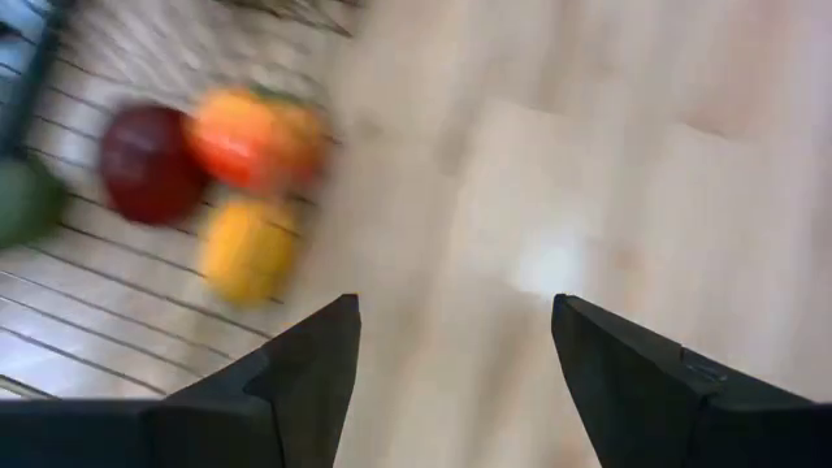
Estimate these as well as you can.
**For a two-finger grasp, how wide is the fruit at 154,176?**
Approximately 5.5 cm.

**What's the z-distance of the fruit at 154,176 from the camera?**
It's roughly 26.3 cm from the lens.

